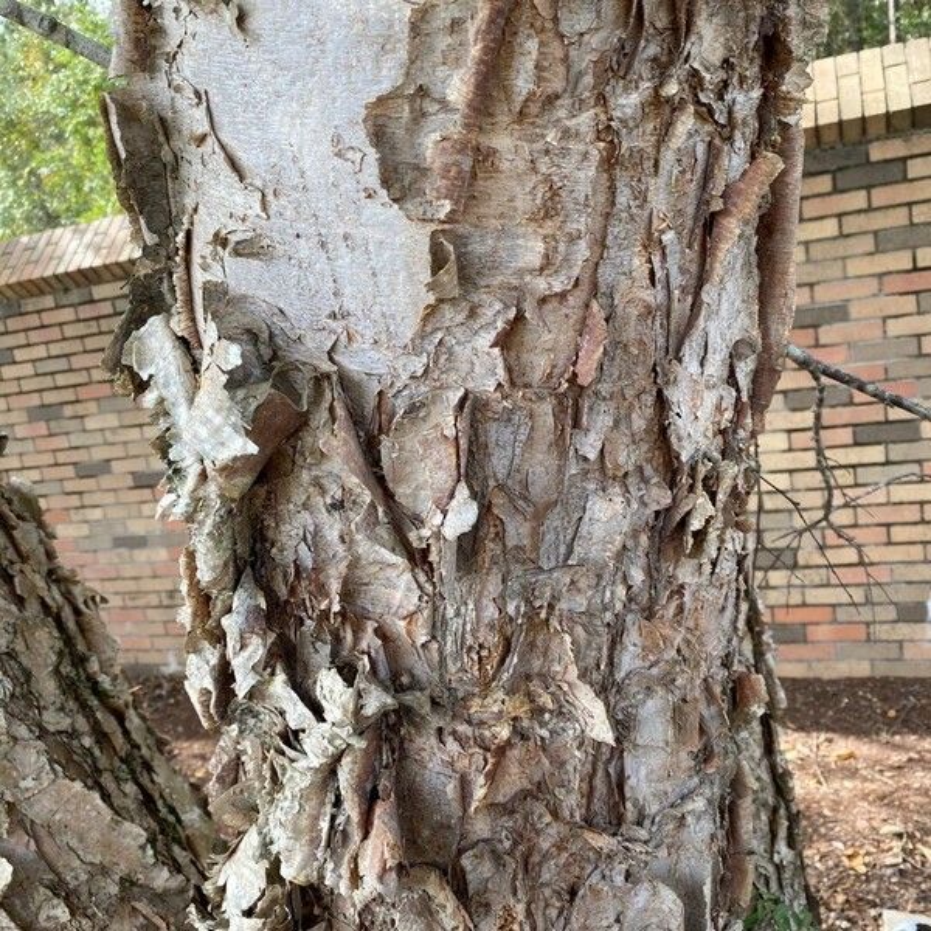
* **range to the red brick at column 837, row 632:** 457cm
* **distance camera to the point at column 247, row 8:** 179cm
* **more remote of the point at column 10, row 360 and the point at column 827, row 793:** the point at column 10, row 360
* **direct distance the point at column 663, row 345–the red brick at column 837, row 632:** 296cm
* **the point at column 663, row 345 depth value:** 186cm
